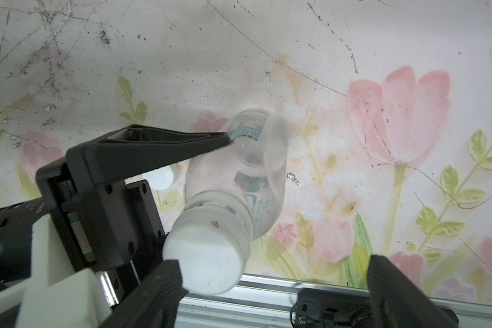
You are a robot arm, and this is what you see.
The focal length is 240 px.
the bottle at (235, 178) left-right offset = 1in left
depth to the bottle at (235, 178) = 6in
